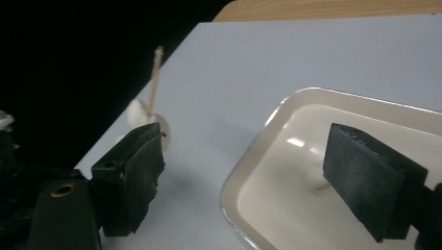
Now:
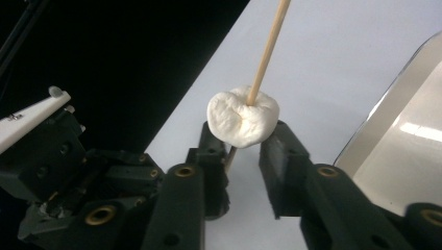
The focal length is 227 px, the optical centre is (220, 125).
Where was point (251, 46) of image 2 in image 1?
[180, 80]
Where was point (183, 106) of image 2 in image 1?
[115, 129]
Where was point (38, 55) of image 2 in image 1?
out of view
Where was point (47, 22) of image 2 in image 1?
out of view
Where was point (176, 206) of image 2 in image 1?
on the gripper
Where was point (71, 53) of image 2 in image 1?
out of view
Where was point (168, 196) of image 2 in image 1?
on the gripper
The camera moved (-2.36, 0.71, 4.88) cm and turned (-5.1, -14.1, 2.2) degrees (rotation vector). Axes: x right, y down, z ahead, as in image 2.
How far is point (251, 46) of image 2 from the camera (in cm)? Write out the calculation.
Match in image 1: (180, 80)
Lens distortion: small
With the camera's turn undone = (180, 80) rotated by (5.1, 14.1, -2.2) degrees = (234, 60)
Parallax in x = 234 − 251 = -17 px
Pixels from centre = 234 − 220 = 14 px
Depth = (focal length × move right − pixels from centre × move ahead) ÷ parallax = (227 × (-2.36) − 14 × 4.88) ÷ (-17) = (-535.72 − 68.32) ÷ (-17) = -604.04 ÷ (-17) = 35.5 cm
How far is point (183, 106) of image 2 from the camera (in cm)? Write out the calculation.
Match in image 1: (115, 129)
Lens distortion: small
With the camera's turn undone = (115, 129) rotated by (5.1, 14.1, -2.2) degrees = (177, 112)
Parallax in x = 177 − 183 = -6 px, too small to triangulate
Depth ≈ 42.2 cm
